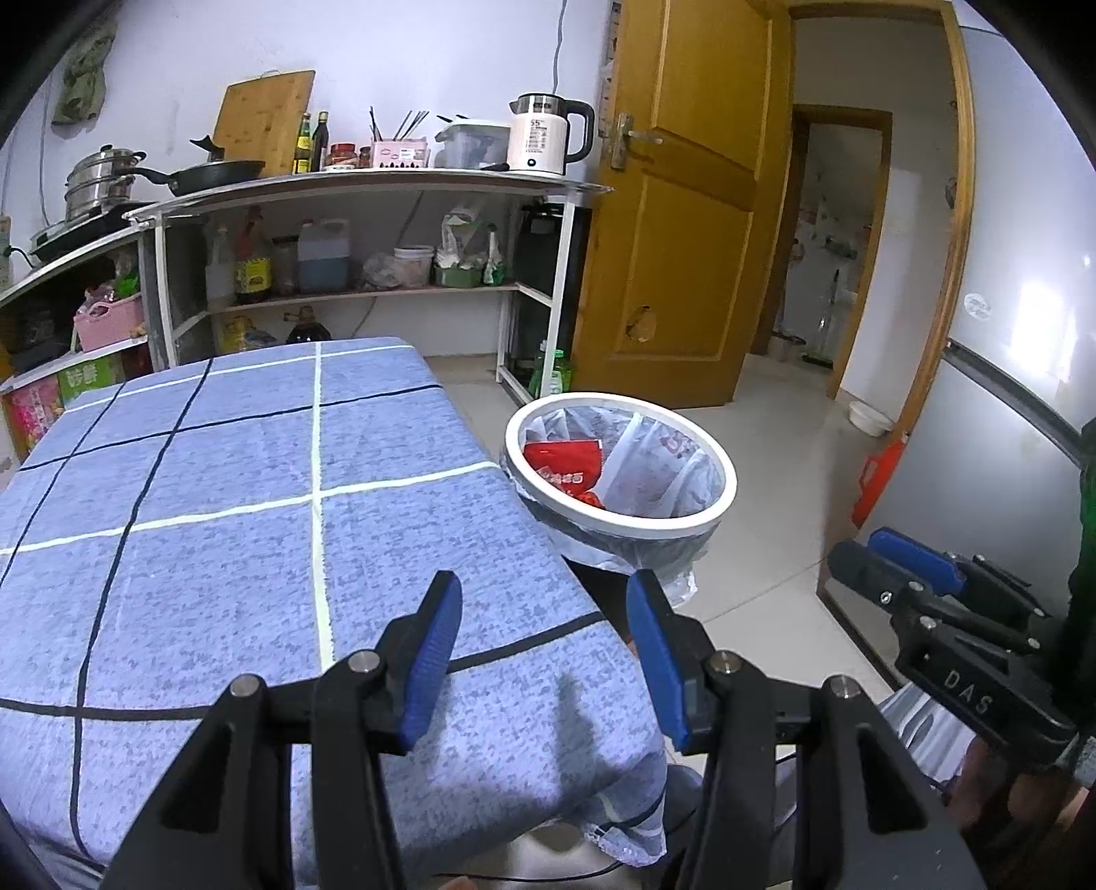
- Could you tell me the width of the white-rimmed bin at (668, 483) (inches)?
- 8.4 in
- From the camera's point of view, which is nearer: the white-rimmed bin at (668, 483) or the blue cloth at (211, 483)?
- The blue cloth
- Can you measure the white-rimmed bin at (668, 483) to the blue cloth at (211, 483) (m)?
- 0.484 m
